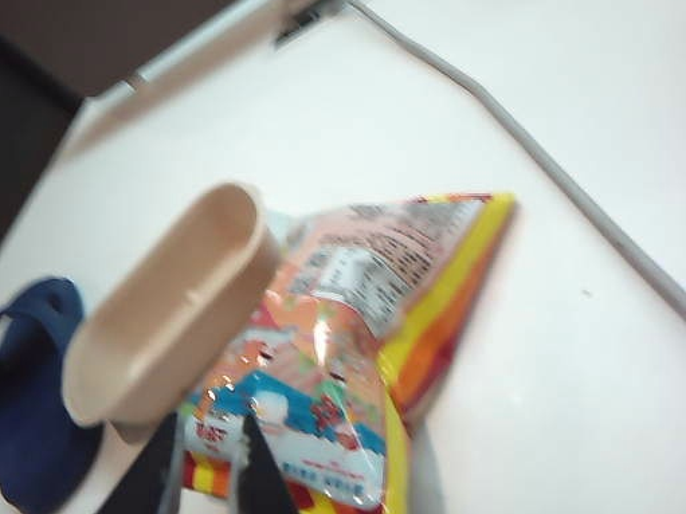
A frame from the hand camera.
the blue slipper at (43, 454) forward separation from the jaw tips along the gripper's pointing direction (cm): 21.2
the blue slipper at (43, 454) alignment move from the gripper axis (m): left by 0.154, then down by 0.310
